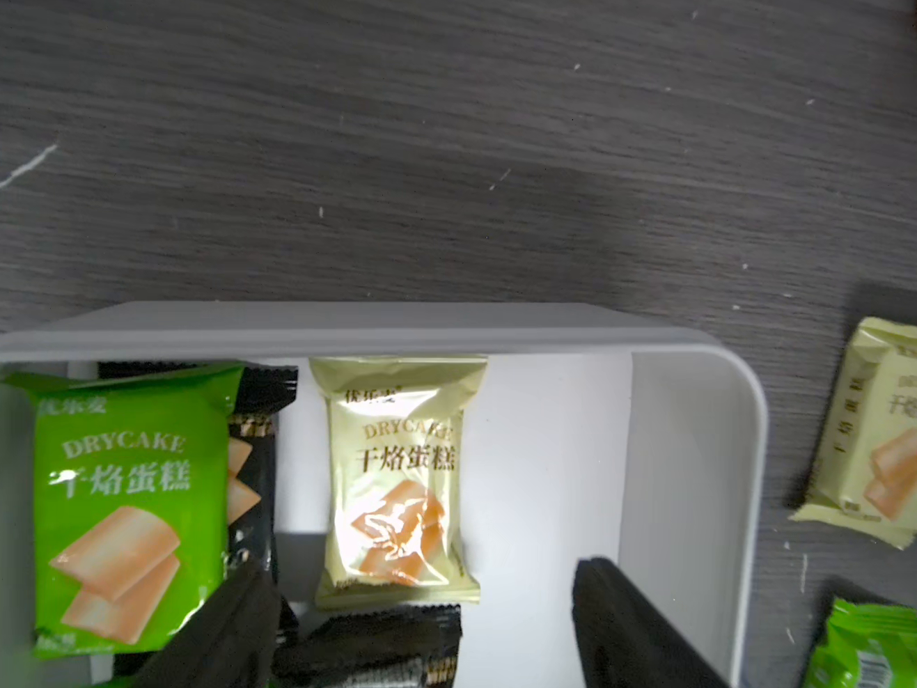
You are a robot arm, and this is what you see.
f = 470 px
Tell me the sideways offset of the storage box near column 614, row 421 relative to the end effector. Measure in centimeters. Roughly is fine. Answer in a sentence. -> With respect to the gripper tips, the lateral displacement of the storage box near column 614, row 421 is 7 centimeters to the right.
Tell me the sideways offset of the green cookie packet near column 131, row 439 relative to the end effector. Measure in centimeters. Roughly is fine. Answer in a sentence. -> With respect to the gripper tips, the lateral displacement of the green cookie packet near column 131, row 439 is 6 centimeters to the left.
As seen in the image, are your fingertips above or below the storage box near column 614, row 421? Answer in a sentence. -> In the image, the fingertips are below the storage box near column 614, row 421.
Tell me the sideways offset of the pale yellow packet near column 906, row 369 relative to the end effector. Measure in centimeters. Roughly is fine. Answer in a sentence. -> With respect to the gripper tips, the lateral displacement of the pale yellow packet near column 906, row 369 is 18 centimeters to the right.
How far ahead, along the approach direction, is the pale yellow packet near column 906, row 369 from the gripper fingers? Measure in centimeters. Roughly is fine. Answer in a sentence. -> In the pointing direction, the distance still to close between the jaws and the pale yellow packet near column 906, row 369 is 8 centimeters.
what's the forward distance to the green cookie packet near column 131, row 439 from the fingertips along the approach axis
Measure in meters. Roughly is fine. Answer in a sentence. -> For the fingertips to be even with the green cookie packet near column 131, row 439, the arm must advance 0.02 meters.
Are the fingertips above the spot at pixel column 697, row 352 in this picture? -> No.
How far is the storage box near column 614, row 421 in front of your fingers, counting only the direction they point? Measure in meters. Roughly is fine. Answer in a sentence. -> For the fingertips to be even with the storage box near column 614, row 421, the arm must advance 0.07 meters.
